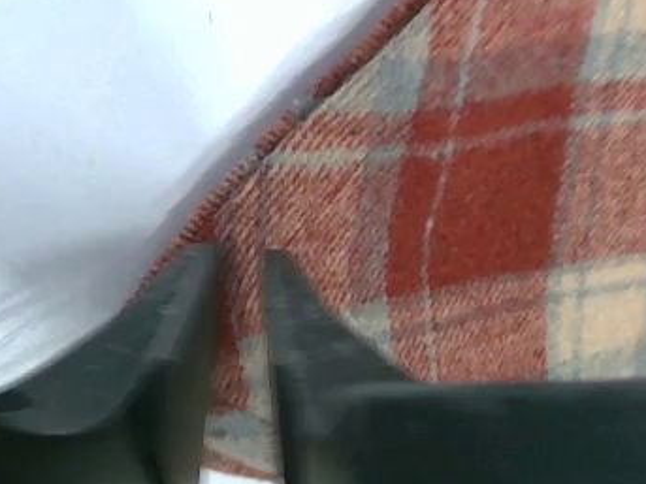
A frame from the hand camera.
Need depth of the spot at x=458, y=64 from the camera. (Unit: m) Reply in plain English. Along the camera's viewing axis, the spot at x=458, y=64 is 0.170 m out.
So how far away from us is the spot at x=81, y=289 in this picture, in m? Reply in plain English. Relative to the camera, the spot at x=81, y=289 sits at a depth of 0.154 m.
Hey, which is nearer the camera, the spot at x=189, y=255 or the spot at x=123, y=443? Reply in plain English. The nearer to the camera, of the spot at x=189, y=255 and the spot at x=123, y=443, is the spot at x=123, y=443.
